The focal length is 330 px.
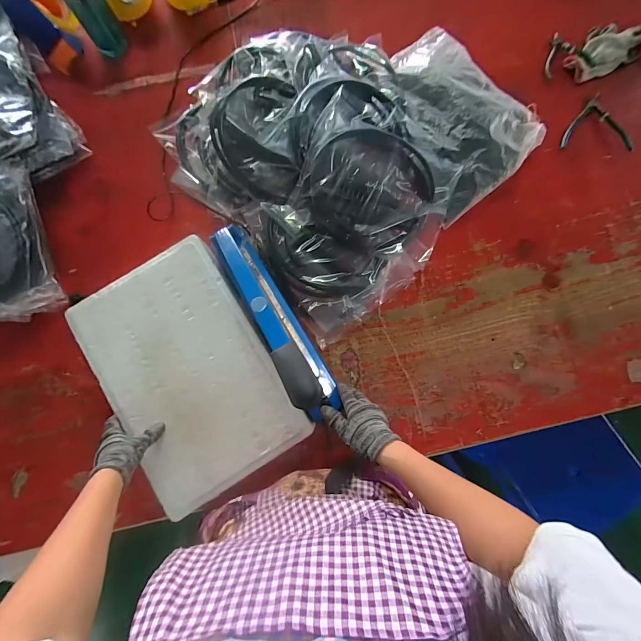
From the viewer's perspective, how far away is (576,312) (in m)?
0.637

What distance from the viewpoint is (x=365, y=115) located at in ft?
2.067

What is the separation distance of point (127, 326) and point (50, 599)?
38.9 cm

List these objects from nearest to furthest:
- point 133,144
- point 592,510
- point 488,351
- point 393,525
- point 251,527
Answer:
point 393,525 < point 251,527 < point 488,351 < point 133,144 < point 592,510

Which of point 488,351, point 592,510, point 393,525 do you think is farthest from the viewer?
point 592,510

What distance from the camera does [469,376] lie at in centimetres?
62.6

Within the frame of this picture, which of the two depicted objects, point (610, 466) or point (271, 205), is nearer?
point (271, 205)

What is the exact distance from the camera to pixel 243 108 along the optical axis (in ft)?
2.033

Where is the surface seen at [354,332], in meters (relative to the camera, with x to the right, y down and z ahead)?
(0.068, 0.023, 0.644)

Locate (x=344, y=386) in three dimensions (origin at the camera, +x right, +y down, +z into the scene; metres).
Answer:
(0.042, 0.114, 0.563)

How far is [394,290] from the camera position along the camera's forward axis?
653 millimetres

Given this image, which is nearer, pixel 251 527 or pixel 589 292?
pixel 251 527

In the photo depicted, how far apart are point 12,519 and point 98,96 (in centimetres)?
87.8

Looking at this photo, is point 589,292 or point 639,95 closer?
point 589,292

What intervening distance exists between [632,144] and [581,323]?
37.4 centimetres

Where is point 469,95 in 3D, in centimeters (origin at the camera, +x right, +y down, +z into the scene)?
(29.2, -44.0, 64.0)

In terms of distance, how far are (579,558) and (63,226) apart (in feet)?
3.145

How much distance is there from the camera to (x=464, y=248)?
2.189 feet

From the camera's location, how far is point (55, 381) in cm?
64.2

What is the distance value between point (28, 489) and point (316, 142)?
0.847 m

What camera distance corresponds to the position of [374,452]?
0.459 m

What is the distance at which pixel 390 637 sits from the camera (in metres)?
0.208

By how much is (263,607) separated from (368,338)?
1.538 ft
